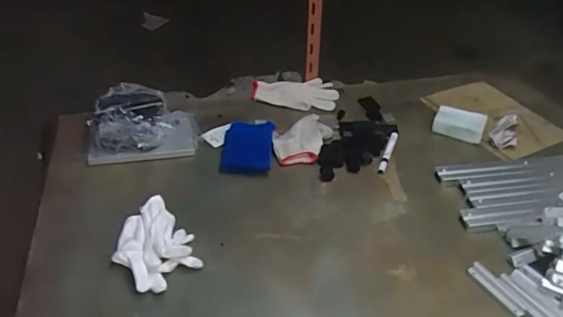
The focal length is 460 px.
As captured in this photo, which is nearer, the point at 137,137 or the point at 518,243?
the point at 518,243

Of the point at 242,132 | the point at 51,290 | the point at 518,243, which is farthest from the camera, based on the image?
the point at 242,132

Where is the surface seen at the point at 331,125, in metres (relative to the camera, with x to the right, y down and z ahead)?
(0.116, -0.075, 1.051)

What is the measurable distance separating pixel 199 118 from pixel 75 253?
0.490 meters

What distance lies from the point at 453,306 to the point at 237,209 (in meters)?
0.399

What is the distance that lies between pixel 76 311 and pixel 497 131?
888 millimetres

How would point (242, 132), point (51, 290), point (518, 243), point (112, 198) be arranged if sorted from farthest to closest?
point (242, 132), point (112, 198), point (518, 243), point (51, 290)

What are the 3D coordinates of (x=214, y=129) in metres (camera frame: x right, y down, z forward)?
(-0.147, -0.065, 1.020)

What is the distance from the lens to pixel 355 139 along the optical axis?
3.331ft

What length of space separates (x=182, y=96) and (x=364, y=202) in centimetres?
55.6

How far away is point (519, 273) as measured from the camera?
71.2 cm

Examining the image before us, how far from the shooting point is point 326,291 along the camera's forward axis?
71.5cm

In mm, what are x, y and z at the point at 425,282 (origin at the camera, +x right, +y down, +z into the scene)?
(229, 196, 715)

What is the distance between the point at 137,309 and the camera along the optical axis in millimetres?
664

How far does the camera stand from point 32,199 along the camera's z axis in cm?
134.3

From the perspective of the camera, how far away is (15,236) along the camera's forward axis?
138.6 centimetres

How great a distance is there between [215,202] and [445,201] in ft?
1.421

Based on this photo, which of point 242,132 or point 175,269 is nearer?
point 175,269

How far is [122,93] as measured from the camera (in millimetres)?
1002

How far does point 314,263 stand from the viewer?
76.0 cm

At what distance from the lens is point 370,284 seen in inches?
28.36

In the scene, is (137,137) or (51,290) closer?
(51,290)

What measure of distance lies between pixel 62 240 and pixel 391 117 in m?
0.747
